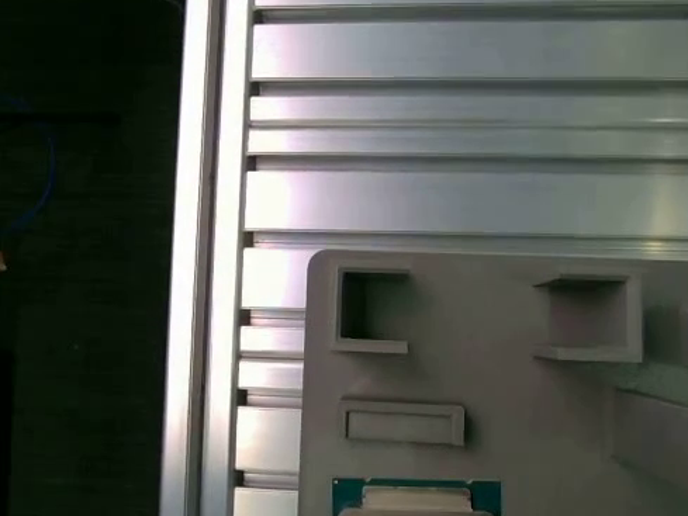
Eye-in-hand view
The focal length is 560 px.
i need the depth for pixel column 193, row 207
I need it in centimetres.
Approximately 28.5 centimetres.
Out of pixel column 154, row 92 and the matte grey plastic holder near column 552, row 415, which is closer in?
The matte grey plastic holder near column 552, row 415 is the nearer one.
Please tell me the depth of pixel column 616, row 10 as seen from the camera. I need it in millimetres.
Depth: 288 millimetres.
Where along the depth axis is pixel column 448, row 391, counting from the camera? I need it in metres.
0.261 metres or so.
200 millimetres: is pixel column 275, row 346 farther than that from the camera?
yes
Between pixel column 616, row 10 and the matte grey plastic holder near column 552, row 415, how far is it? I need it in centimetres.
That's roughly 20.5 centimetres.
